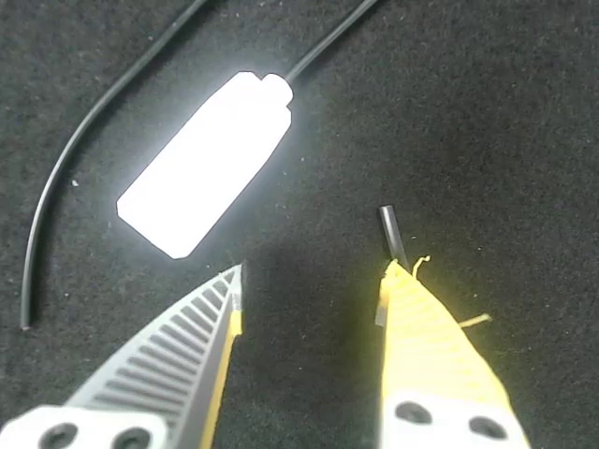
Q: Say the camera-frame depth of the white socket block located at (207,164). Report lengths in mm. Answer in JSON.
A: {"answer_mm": 103}
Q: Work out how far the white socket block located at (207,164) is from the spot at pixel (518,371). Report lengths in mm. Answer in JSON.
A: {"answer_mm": 146}
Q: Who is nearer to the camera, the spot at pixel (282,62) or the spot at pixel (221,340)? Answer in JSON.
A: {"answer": "spot at pixel (221,340)"}
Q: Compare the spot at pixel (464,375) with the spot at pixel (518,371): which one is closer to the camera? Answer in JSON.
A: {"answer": "spot at pixel (464,375)"}
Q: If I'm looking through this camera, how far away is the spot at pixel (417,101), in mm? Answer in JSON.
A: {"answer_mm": 141}
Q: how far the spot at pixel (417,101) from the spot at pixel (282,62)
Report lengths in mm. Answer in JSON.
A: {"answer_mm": 47}
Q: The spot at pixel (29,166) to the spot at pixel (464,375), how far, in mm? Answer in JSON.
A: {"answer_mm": 125}
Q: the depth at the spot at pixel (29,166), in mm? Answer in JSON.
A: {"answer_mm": 124}
